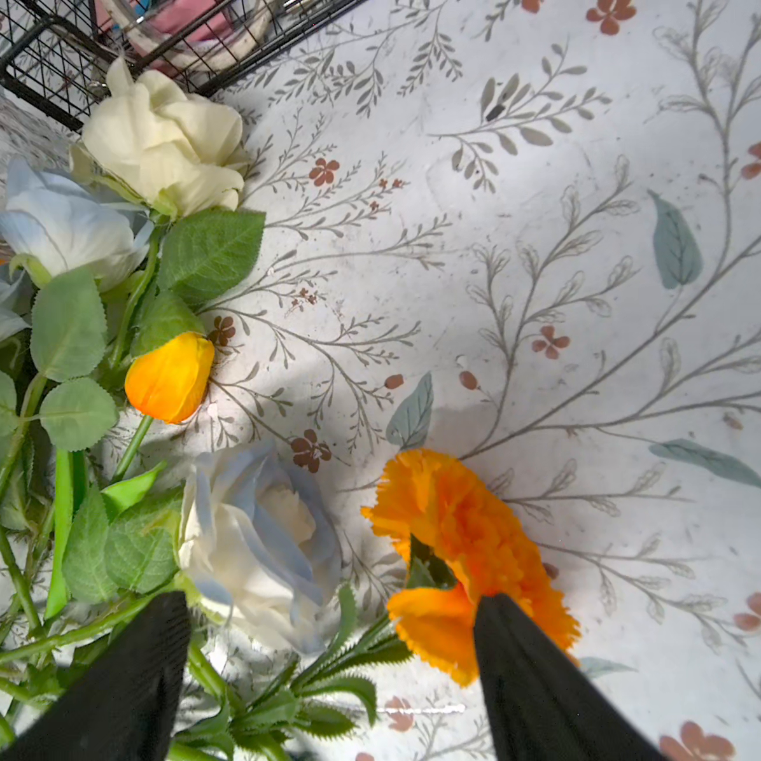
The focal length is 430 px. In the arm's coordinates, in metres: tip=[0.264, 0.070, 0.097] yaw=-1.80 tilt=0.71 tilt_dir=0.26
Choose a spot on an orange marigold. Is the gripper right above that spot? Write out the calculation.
Orange marigold: at (457, 521)
Spot straight below the gripper: (402, 549)
Offset right in the picture ≈ 0.021 m
Offset up in the picture ≈ 0.012 m
Picture right, in the arm's axes = (cos(yaw), sin(yaw)) = (cos(-1.80), sin(-1.80)) = (-0.227, -0.974)
Picture up, in the arm's axes = (-sin(yaw), cos(yaw)) = (0.974, -0.227)
Move = offset right * picture right + offset up * picture up = 0.021 * (-0.227, -0.974) + 0.012 * (0.974, -0.227) = (0.007, -0.023) m
Goal = tip + move = (0.264, 0.070) + (0.007, -0.023) = (0.271, 0.047) m
Distance to move = sqrt(0.007^2 + (-0.023)^2) = 0.024 m
Lined up (within 0.02 m)? 0.024 >= 0.02, so no
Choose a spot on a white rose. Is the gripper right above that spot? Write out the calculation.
White rose: at (259, 546)
Spot straight below the gripper: (402, 549)
Offset right in the picture ≈ -0.047 m
Offset up in the picture ≈ 0.001 m
Picture right, in the arm's axes = (cos(yaw), sin(yaw)) = (cos(-1.80), sin(-1.80)) = (-0.227, -0.974)
Picture up, in the arm's axes = (-sin(yaw), cos(yaw)) = (0.974, -0.227)
Move = offset right * picture right + offset up * picture up = -0.047 * (-0.227, -0.974) + 0.001 * (0.974, -0.227) = (0.012, 0.046) m
Goal = tip + move = (0.264, 0.070) + (0.012, 0.046) = (0.276, 0.116) m
Distance to move = sqrt(0.012^2 + 0.046^2) = 0.048 m
Lined up (within 0.02 m)? 0.048 >= 0.02, so no
